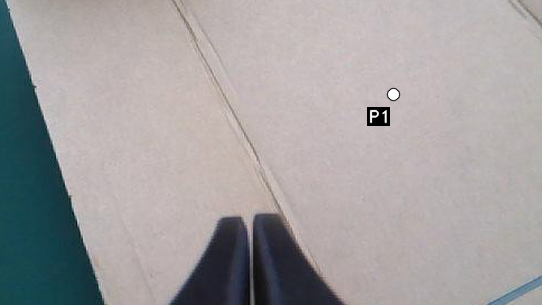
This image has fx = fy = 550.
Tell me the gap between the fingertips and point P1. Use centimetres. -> roughly 21.0 cm
